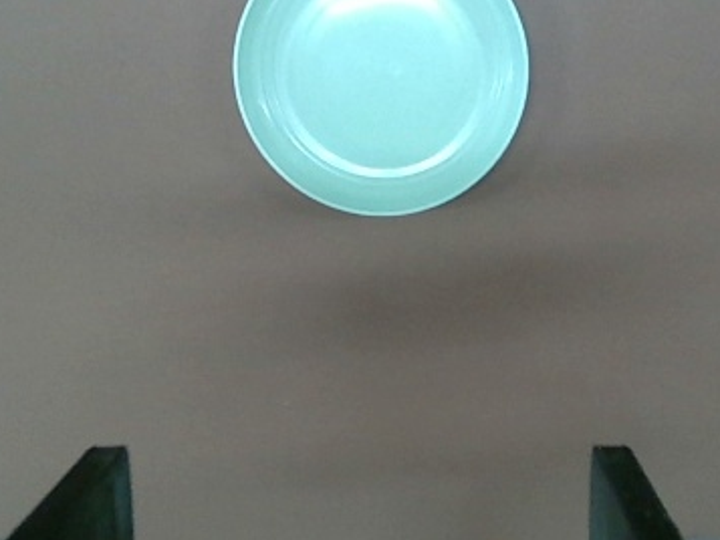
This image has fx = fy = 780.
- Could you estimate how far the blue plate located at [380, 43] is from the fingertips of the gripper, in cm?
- 40.0 centimeters, roughly.
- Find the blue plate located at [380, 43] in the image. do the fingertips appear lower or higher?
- In the image, the fingertips appear lower than the blue plate located at [380, 43].
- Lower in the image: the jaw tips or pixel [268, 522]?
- Pixel [268, 522] is lower in the image.
